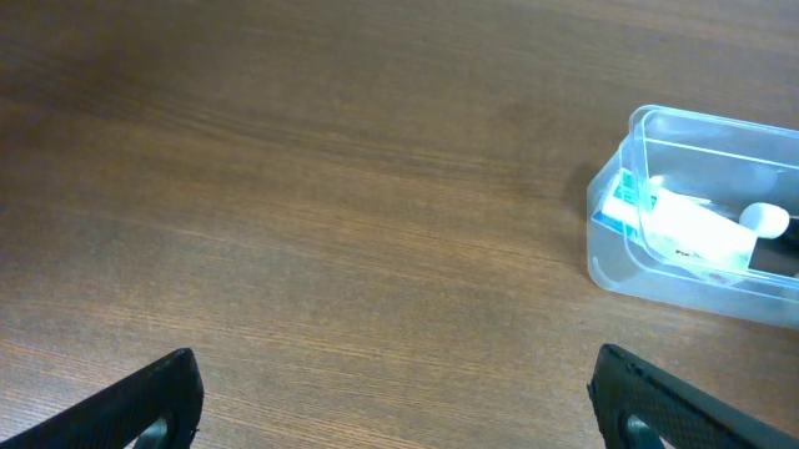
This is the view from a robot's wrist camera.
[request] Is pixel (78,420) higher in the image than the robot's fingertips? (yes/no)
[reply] no
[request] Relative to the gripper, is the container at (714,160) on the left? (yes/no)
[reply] no
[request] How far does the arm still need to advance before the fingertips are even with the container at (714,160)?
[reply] 26.5 cm
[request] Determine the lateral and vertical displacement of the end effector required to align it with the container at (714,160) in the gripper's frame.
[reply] 27.0 cm to the right / 2.9 cm down
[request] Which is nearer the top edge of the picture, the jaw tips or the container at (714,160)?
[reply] the container at (714,160)
